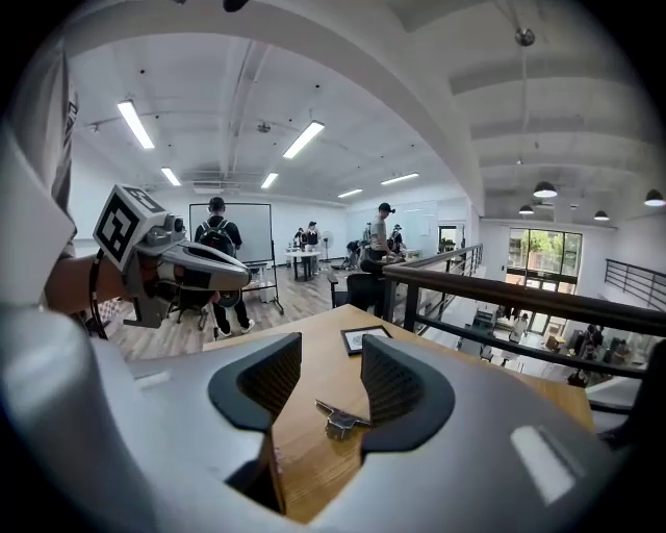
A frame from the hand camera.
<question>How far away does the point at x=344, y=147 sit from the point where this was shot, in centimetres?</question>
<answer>~363.1 cm</answer>
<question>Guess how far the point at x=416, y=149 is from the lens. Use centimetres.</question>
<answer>~345.5 cm</answer>
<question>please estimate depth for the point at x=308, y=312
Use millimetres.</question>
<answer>~2463 mm</answer>
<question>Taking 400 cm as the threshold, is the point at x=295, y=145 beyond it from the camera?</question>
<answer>no</answer>
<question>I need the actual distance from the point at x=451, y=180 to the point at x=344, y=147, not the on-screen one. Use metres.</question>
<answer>~3.332 m</answer>
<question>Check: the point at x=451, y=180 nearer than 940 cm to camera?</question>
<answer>yes</answer>
